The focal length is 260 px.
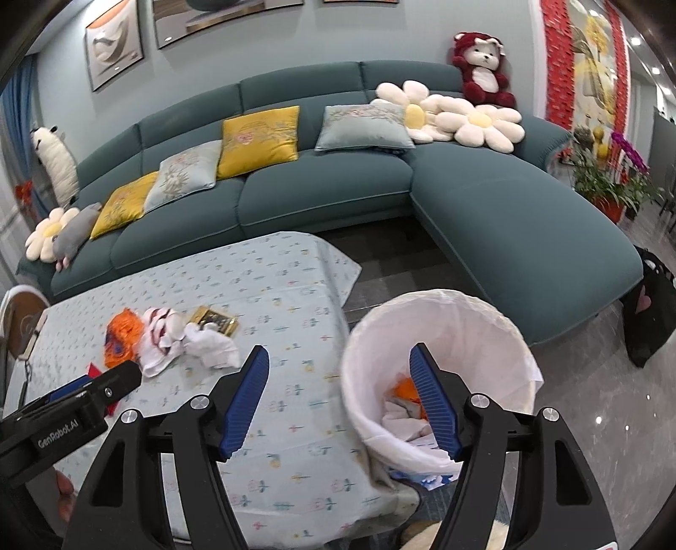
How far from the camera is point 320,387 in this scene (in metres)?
0.305

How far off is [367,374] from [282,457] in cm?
18.0

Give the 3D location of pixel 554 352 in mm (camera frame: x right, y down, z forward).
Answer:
(767, 242, 680)

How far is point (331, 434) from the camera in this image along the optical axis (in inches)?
10.27

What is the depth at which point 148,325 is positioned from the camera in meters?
0.361

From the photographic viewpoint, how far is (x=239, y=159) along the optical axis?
103.7 centimetres

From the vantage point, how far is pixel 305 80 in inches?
44.39

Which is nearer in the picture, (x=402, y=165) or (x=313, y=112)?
(x=402, y=165)

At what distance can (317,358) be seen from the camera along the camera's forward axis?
33.7 centimetres

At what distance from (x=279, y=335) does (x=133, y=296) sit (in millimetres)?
429

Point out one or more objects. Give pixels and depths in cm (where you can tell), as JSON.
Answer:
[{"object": "teal corner sofa", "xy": [321, 199], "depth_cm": 92.1}, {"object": "white-lined trash bin", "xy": [440, 364]}, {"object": "red plush bear", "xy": [482, 68]}, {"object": "black bag", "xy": [651, 322]}]

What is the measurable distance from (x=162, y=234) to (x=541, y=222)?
1.322 m

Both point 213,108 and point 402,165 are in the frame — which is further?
point 213,108

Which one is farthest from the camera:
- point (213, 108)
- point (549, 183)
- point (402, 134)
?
point (213, 108)

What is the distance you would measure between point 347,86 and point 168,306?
1439mm

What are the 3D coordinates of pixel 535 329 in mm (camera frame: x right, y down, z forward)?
(404, 92, 424)

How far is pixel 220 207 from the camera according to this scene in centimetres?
90.4

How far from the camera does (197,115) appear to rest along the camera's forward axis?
3.656 feet
